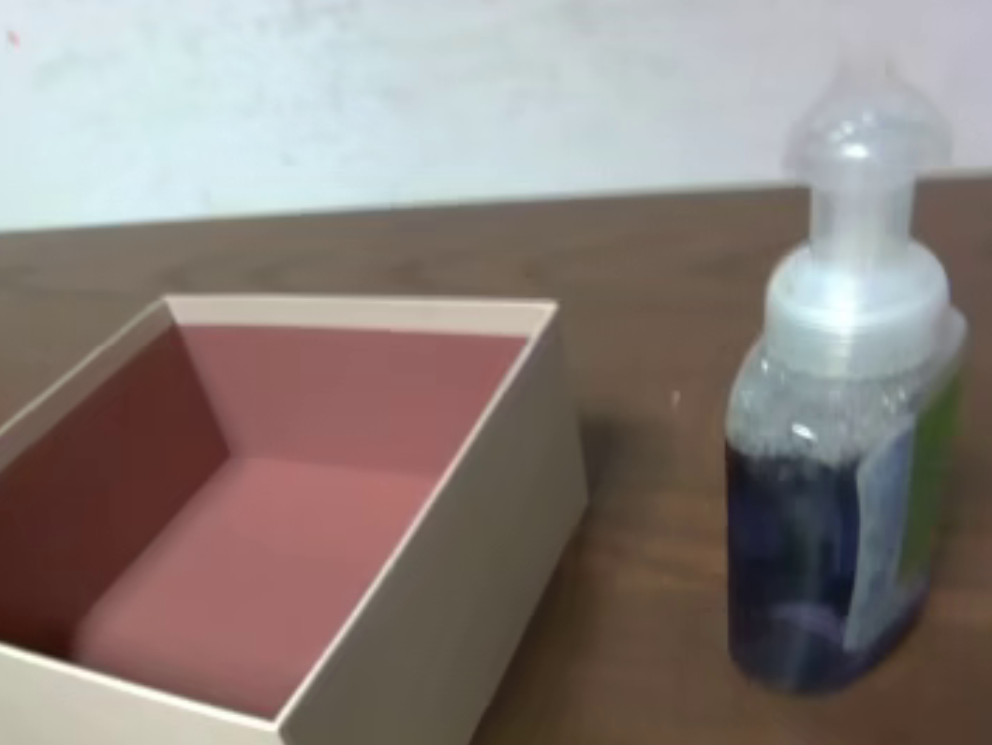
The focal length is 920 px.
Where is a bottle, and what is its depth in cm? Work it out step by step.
Location: (844, 403)
Edge pixels: (743, 364), (957, 397)
Size in the image = √((957 - 743)² + (397 - 364)²) = 217 px
True size ≈ 5.4 cm
Depth = focal length · true size / size in the image = 920 · 5.4 / 217 = 22.9 cm
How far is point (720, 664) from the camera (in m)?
0.30
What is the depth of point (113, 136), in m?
0.74
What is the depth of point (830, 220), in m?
0.21
